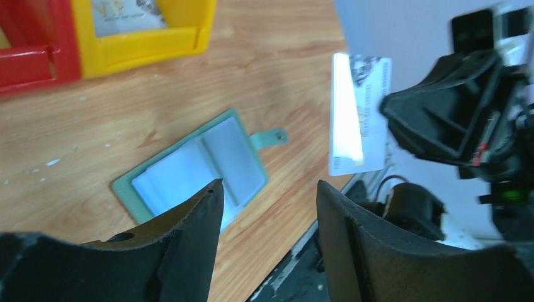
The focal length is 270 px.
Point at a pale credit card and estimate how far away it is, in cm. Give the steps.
Position in the image: (360, 72)
Edge pixels: (355, 172), (362, 55)
Size in the image = sqrt((362 - 355)**2 + (172 - 55)**2) = 117 px
Real size ~ 8.3 cm
Depth = focal length * real size / size in the image = 270 * 8.3 / 117 = 19.2 cm
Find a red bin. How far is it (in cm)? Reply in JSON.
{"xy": [39, 62], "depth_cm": 16.2}
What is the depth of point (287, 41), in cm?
43.5
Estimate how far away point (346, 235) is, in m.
0.091
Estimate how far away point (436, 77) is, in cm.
24.3
